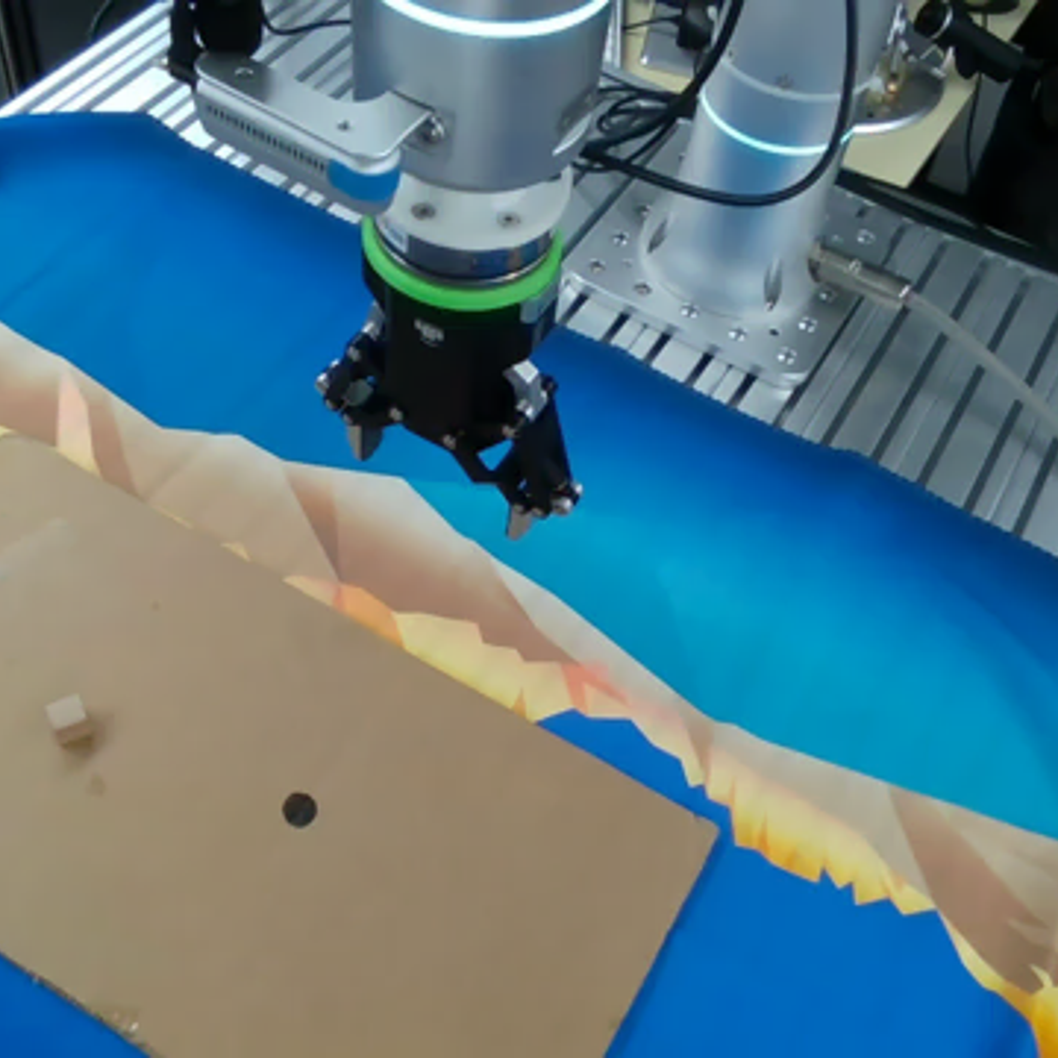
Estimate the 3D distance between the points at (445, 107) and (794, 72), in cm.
55.0
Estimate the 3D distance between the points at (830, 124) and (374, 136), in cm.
58.0
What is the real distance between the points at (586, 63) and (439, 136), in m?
0.061
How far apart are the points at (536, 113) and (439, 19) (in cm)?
5.2
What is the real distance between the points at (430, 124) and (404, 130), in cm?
1.4
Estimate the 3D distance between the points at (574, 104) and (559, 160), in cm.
2.5
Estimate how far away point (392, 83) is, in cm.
49.5
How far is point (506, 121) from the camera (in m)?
0.496
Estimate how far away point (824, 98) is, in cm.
98.1
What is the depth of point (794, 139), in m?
1.009
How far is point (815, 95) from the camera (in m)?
0.978
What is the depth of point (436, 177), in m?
0.518
